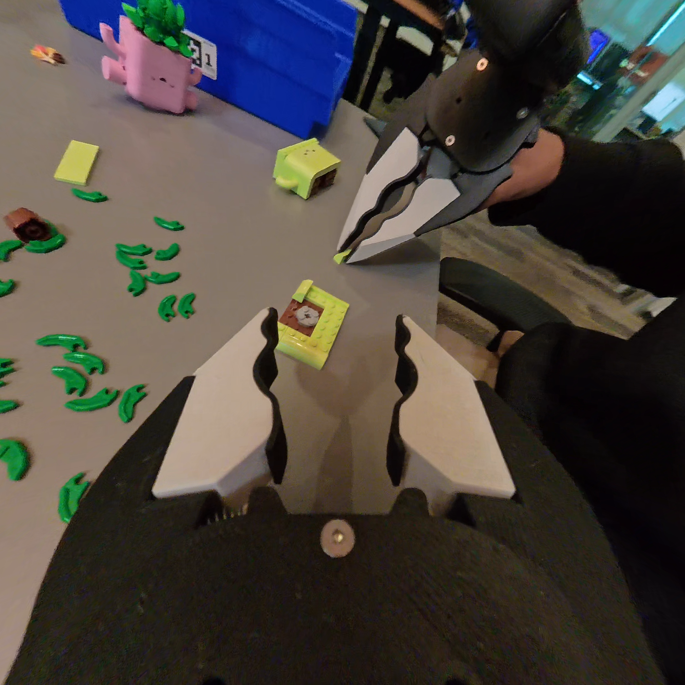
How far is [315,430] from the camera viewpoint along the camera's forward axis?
0.169m

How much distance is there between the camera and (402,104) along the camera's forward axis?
0.206 metres

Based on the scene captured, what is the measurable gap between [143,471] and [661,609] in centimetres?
21.4

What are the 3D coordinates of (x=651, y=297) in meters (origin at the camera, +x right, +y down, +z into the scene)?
(2.352, -0.340, 2.184)

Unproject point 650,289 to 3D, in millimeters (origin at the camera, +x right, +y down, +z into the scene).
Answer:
(318, -55, 296)

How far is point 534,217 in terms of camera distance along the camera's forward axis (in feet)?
0.877

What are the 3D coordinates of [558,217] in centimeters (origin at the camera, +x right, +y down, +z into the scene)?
(19.6, -11.3, 26.0)

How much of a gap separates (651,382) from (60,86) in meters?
0.493

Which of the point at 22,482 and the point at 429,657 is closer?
the point at 429,657

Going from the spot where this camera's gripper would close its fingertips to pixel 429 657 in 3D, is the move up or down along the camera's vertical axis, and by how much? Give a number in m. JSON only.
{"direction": "down", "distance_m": 0.056}

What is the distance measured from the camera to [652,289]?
0.295 meters

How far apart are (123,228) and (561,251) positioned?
3081 millimetres

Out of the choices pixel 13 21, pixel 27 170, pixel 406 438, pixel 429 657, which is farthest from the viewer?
pixel 13 21

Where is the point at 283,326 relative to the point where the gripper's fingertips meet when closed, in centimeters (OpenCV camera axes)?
(-3.9, 0.4, 3.8)

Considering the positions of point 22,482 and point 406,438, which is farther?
point 22,482

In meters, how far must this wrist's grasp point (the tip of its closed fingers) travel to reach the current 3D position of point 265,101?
0.330

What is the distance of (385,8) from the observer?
1.140m

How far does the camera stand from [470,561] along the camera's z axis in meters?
0.047

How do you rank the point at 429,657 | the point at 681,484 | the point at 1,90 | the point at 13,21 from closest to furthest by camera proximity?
the point at 429,657 → the point at 681,484 → the point at 1,90 → the point at 13,21

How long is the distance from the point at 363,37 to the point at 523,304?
1557 mm

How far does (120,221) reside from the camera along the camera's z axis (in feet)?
0.645

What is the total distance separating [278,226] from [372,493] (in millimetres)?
222

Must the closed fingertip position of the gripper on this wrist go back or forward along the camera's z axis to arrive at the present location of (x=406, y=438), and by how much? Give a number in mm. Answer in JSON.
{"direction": "back", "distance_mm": 80}

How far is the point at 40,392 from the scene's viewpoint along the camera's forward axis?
132 millimetres

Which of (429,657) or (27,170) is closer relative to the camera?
(429,657)

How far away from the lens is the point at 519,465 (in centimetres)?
6.6
